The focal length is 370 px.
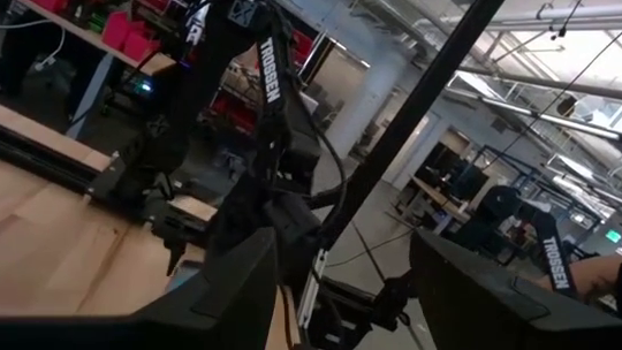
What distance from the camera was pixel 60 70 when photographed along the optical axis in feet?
9.253

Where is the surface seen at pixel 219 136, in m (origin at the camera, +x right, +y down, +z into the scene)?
(-0.627, -0.264, 2.566)

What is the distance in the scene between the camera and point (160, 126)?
62.9 cm

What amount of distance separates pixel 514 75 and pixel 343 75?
1.944m

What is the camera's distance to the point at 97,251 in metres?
0.547

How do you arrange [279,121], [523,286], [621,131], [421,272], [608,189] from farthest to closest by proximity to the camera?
1. [608,189]
2. [621,131]
3. [279,121]
4. [421,272]
5. [523,286]

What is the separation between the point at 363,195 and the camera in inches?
28.18

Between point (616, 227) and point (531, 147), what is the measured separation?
1353 millimetres

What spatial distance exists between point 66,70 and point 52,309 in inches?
117.77

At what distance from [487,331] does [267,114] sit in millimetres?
432

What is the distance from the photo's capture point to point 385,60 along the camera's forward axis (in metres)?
4.808

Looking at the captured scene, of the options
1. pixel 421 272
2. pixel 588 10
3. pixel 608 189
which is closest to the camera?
pixel 421 272

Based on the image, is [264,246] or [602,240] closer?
[264,246]

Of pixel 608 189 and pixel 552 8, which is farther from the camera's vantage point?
pixel 608 189

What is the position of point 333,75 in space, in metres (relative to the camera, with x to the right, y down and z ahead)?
(0.286, -1.262, 4.753)

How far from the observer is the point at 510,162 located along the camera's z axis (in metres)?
4.812

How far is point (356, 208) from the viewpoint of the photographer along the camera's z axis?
2.374 feet

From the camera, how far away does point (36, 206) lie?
0.556 meters

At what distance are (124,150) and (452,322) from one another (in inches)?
28.23

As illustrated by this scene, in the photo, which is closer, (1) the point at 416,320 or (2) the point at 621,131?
(1) the point at 416,320

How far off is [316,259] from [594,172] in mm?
5129

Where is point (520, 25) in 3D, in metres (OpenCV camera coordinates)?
(1.834, -1.308, 3.249)

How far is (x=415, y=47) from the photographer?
15.694 ft
